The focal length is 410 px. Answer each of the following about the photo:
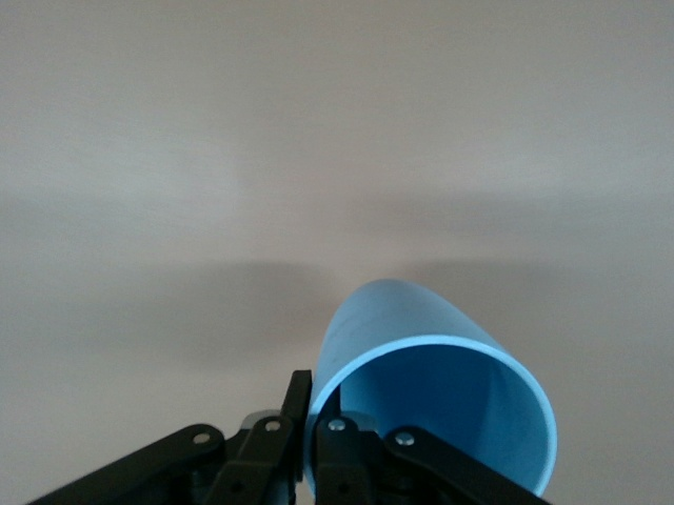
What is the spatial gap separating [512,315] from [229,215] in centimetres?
22.8

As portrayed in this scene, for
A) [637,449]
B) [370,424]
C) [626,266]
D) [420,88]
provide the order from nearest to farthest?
[370,424] < [420,88] < [626,266] < [637,449]

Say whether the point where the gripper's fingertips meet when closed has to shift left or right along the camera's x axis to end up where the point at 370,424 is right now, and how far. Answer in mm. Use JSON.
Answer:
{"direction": "right", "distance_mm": 20}

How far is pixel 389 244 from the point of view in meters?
0.304

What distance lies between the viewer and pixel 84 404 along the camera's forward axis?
1.018ft

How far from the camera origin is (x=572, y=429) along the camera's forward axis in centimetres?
33.1

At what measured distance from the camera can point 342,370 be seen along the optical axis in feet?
0.403

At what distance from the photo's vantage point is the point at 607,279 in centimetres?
31.5

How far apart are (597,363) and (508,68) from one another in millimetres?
239

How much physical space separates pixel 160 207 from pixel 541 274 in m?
0.289

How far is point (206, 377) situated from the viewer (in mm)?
312

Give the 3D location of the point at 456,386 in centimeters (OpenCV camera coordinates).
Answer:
(5.5, 6.2, 19.4)

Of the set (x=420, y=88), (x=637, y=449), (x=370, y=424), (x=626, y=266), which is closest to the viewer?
(x=370, y=424)

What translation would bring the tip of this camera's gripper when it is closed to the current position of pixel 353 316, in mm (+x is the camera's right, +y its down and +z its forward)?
(16, -37, 10)

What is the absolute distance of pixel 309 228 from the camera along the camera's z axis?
0.299 meters

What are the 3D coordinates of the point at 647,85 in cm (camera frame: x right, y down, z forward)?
(22.4, -12.5, 29.6)

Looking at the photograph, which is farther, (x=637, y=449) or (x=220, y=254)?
(x=637, y=449)

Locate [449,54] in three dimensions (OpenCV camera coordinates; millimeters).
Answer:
(77, -144, 287)

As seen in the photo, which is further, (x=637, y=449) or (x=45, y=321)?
(x=637, y=449)

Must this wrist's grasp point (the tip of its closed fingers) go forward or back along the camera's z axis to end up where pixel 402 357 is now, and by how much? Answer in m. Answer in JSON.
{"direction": "forward", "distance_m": 0.075}

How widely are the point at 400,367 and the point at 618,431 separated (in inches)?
9.18

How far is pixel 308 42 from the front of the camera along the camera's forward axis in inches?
11.09

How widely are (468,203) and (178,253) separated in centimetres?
21.6

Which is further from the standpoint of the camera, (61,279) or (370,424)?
(61,279)

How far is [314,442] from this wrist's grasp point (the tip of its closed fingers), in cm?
4.1

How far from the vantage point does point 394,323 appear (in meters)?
0.139

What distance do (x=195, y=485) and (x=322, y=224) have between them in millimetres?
211
